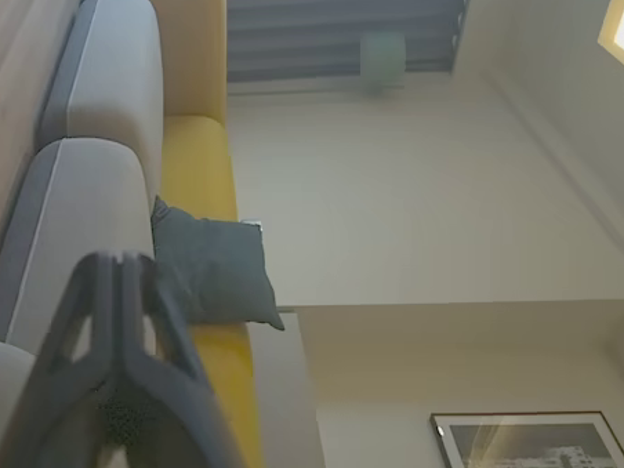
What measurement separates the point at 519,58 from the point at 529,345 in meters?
1.69

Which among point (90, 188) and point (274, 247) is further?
point (274, 247)

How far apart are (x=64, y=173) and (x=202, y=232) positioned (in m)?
0.58

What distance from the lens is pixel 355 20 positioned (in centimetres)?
367.1

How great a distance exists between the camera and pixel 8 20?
1.60 metres

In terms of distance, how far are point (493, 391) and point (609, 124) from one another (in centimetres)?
136.0

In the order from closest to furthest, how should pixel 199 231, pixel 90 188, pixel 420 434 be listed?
pixel 90 188, pixel 199 231, pixel 420 434

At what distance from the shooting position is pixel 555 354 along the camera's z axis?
2.83m

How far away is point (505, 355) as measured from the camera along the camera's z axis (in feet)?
9.21

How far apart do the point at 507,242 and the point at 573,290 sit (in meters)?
0.30

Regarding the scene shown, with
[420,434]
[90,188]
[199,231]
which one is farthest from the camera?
[420,434]

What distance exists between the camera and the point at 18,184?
1.66 meters

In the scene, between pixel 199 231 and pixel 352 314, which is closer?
pixel 199 231

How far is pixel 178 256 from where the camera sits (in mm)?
1980

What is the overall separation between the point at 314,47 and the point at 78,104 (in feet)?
6.85

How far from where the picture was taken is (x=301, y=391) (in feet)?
7.26

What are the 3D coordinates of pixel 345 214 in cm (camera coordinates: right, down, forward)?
(12.6, -8.3, 295.5)

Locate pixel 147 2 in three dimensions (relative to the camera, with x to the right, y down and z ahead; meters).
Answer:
(-0.630, -0.908, 2.535)

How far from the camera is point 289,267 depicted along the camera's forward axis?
2701 mm

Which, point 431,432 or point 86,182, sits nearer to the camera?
point 86,182

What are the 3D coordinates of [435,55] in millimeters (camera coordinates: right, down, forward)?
(640, -963, 3862)

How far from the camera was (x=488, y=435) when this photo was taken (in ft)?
8.30

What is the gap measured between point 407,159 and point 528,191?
0.51 m
